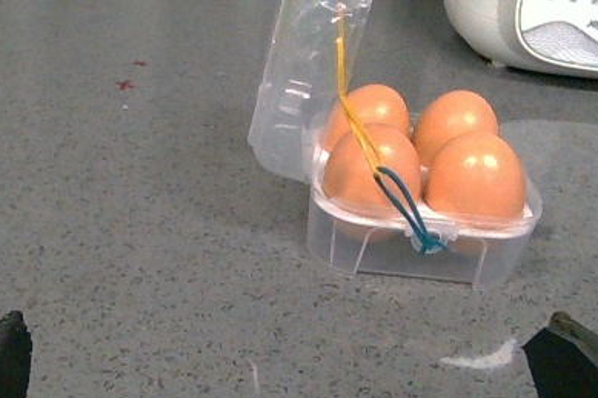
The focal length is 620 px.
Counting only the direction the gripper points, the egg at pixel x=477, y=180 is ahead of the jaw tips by 14.2 cm.
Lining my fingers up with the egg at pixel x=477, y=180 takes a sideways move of 9.3 cm to the right.
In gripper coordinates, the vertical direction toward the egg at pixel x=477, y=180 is down.
